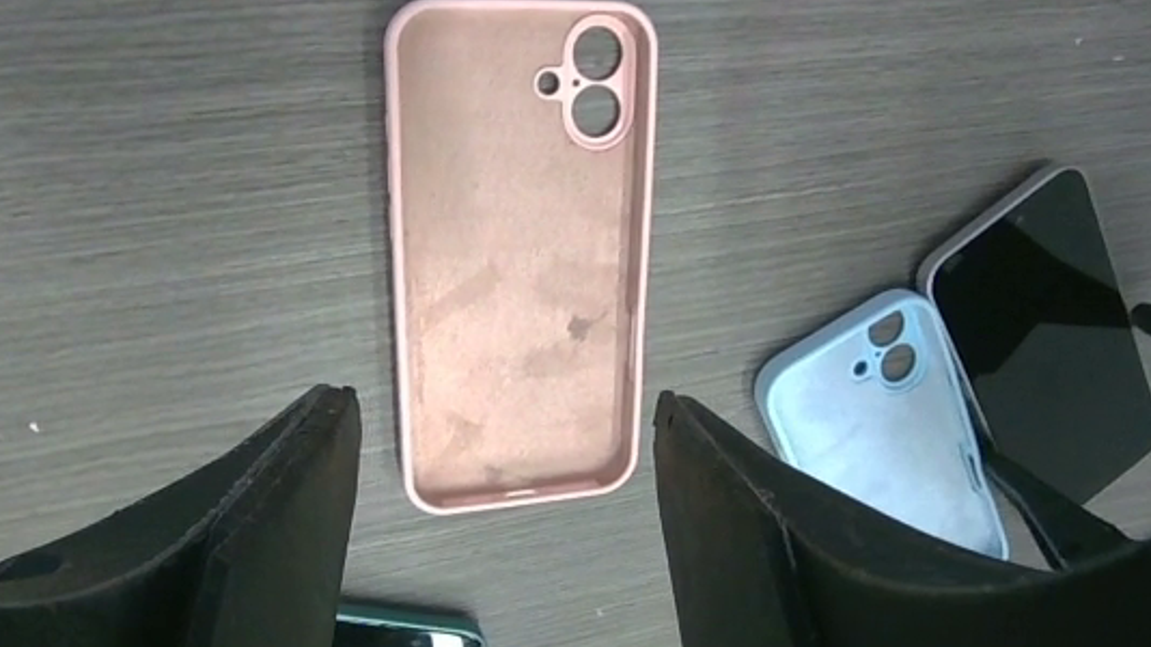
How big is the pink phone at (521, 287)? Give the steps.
Actual size ≈ 16.7 cm
Opposite edges: (521, 1), (521, 503)
Apparent size = 503 - 1 = 502 px
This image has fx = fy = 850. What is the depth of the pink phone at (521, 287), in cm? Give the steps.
Distance from the camera = focal length × actual size / apparent size = 850 × 16.7 / 502 = 28.3 cm
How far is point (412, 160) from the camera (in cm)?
25.6
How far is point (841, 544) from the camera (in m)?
0.079
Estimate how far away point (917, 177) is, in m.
0.308
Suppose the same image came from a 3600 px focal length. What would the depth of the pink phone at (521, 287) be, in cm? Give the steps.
Distance from the camera = focal length × actual size / apparent size = 3600 × 16.7 / 502 = 119.8 cm
